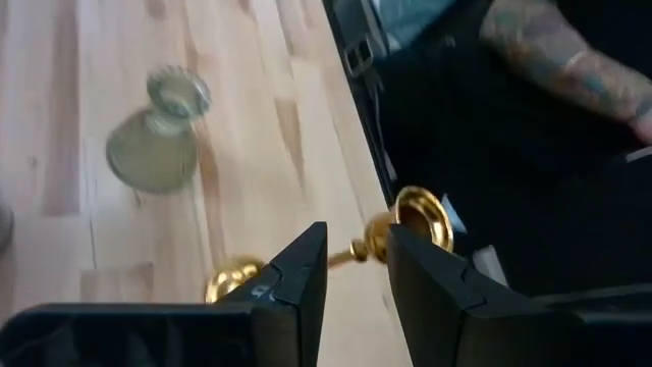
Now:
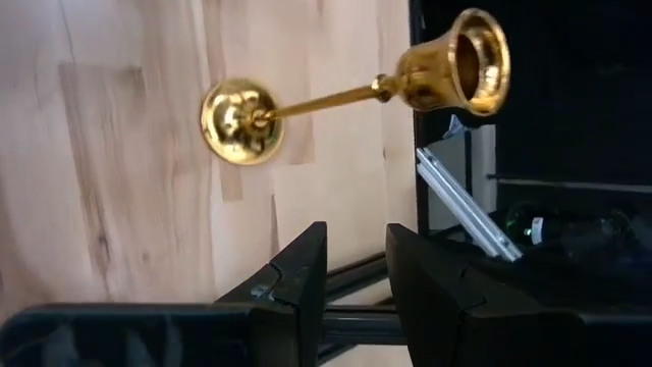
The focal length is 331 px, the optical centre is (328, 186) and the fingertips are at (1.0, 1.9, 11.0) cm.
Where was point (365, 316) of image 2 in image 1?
out of view
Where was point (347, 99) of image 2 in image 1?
[332, 263]
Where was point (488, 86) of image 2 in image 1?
[438, 238]
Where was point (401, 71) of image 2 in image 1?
[368, 236]
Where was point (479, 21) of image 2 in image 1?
[414, 194]
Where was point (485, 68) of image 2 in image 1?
[432, 225]
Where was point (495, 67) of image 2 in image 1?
[439, 223]
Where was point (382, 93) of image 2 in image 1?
[358, 256]
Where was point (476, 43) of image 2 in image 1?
[418, 208]
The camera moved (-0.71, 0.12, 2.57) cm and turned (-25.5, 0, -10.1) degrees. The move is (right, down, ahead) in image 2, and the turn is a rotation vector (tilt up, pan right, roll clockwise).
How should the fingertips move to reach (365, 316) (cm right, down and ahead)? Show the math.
In image 1: out of view, so can't triangulate
Depth ≈ 23.4 cm
Right of the camera = (x − centre x) × depth ÷ focal length = (365 − 328) × 23.4 ÷ 331 = 2.6 cm
Down from the camera = (y − centre y) × depth ÷ focal length = (316 − 186) × 23.4 ÷ 331 = 9.2 cm
From the fingertips = (right, down, depth) − fingertips = (2.6, 9.2, 23.4) − (1.0, 1.9, 11.0) = (1.6, 7.3, 12.4) cm
If I closed now, would that point be between the fingertips? no
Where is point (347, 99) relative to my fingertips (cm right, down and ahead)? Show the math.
In image 1: (332, 263)
Lens distortion: small
Without the rotation = (332, 263) rotated by (25.5, 0, 10.1) degrees = (332, 113)
Disparity in x = 332 − 347 = -15 px
Pixels from centre = 332 − 328 = 4 px
Depth = (focal length × move right − pixels from centre × move ahead) ÷ disparity = (331 × (-0.71) − 4 × 2.57) ÷ (-15) = (-235.01 − 10.28) ÷ (-15) = -245.29 ÷ (-15) = 16.4 cm
Right of the camera = (x − centre x) × depth ÷ focal length = (347 − 328) × 16.4 ÷ 331 = 0.9 cm
Down from the camera = (y − centre y) × depth ÷ focal length = (99 − 186) × 16.4 ÷ 331 = -4.3 cm
From the fingertips = (right, down, depth) − fingertips = (0.9, -4.3, 16.4) − (1.0, 1.9, 11.0) = (-0.1, -6.2, 5.4) cm
If I closed now, would that point be between the fingertips? no
